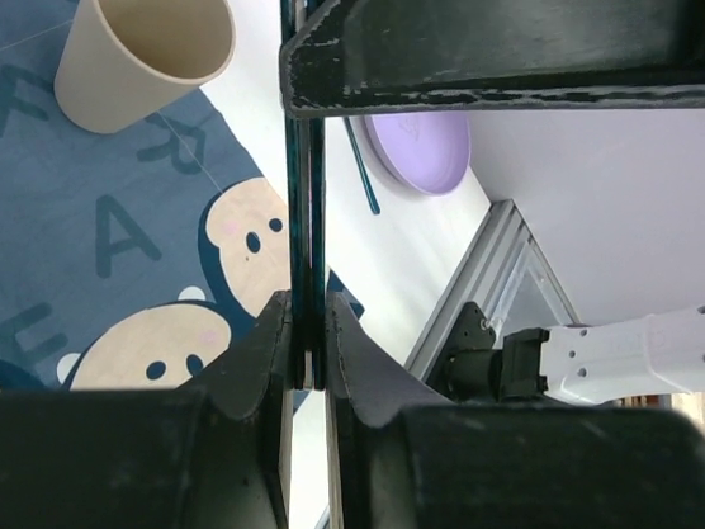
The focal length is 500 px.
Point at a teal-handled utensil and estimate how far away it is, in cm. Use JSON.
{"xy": [370, 199], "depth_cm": 55.6}
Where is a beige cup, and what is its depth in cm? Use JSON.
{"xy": [151, 37], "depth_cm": 34.5}
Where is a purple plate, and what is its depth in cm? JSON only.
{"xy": [424, 146], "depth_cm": 63.8}
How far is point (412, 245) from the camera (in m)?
0.592
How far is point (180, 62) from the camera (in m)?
0.340
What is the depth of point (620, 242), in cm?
71.6
